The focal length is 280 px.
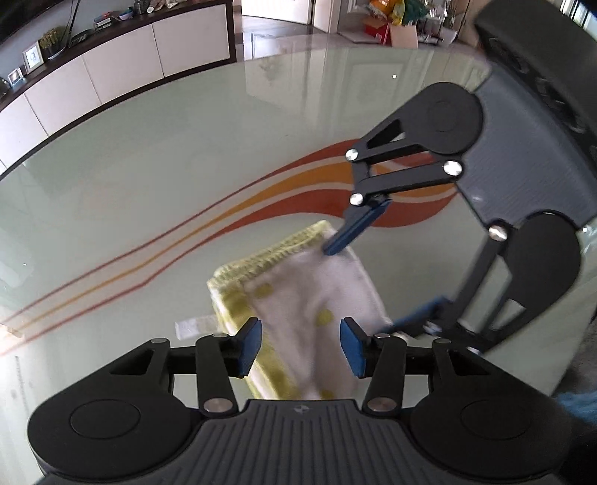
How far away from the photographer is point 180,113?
0.391 metres

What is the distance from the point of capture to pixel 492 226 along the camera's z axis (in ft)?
0.329

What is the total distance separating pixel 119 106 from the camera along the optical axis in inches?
16.14

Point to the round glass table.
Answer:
[149, 186]

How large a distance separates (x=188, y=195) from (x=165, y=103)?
0.836ft

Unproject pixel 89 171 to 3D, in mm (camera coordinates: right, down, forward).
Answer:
(-338, -140, 331)

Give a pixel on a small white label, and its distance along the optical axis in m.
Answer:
(195, 327), 0.245 m

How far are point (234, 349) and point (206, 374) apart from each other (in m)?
0.032

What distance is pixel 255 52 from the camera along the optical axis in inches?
60.11

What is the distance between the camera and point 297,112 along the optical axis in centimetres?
39.6

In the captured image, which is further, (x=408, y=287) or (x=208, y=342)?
(x=408, y=287)

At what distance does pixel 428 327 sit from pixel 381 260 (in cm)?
16.3

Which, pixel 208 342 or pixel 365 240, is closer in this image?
pixel 208 342

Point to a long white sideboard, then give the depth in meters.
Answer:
(112,70), 0.907 meters

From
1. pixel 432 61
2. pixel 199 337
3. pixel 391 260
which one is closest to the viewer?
pixel 199 337

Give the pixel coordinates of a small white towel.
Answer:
(317, 294)

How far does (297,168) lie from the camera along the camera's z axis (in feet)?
1.114

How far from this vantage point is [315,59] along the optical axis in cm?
49.7

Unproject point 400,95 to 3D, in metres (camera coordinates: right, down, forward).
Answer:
(0.189, -0.319, 0.450)

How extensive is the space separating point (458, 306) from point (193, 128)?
416mm

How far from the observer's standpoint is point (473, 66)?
0.625 meters
